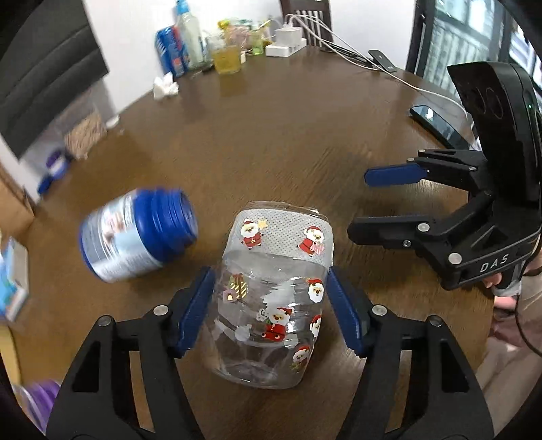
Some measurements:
- sensor-to-brown table at (271, 142) distance (centimeters): 24
- the power strip at (278, 51) depth from viewpoint (centimeters): 45
- the surface at (224, 291) distance to camera (centimeters): 10
- the surface at (158, 227)-the surface at (249, 111) closer to camera: surface at (158, 227)
- distance from the surface at (244, 125) to the power strip at (278, 51) (centimeters): 38
- lens-to-blue-and-white bottle at (135, 233) distance (centimeters): 12
- the surface at (223, 179) distance from lens (centimeters): 22
- the surface at (287, 187) camera distance (centimeters): 20
